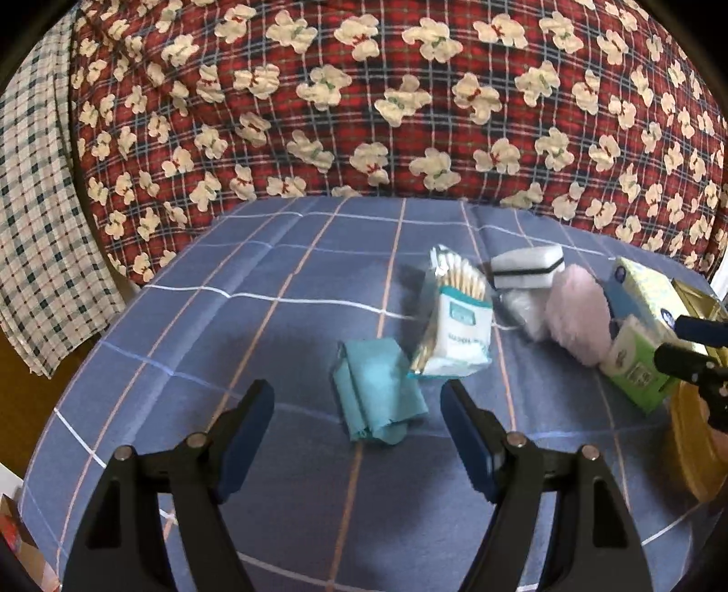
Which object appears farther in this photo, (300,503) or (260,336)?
(260,336)

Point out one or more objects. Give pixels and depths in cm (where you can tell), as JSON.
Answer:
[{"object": "cotton swab pack", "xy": [460, 319], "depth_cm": 14.7}, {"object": "blue checked sheet", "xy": [273, 283], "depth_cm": 24.3}, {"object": "green tissue pack", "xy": [637, 360]}, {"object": "yellow patterned tissue box", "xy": [646, 292]}, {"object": "folded teal cloth", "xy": [378, 392], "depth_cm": 14.1}, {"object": "fluffy pink puff", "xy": [580, 319], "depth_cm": 14.0}]

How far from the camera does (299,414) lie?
14.8 centimetres

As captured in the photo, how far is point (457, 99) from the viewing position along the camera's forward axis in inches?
10.57

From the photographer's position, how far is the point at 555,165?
11.75 inches

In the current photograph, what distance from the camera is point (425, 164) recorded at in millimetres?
352

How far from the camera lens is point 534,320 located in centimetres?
17.1

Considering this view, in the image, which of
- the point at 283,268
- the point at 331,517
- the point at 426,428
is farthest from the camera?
the point at 283,268

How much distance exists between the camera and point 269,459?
0.127 metres

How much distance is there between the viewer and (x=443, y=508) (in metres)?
0.105

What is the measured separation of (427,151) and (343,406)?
1.155 ft

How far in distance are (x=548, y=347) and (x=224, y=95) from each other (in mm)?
512

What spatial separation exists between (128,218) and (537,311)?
75.7 centimetres

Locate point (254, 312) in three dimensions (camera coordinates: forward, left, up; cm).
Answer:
(21.5, 8.3, -0.1)

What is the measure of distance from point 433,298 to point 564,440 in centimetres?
12.8

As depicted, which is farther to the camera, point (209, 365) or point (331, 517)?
point (209, 365)

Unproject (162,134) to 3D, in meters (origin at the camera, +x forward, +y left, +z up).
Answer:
(0.363, 0.380, 0.347)

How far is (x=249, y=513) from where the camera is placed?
103 mm
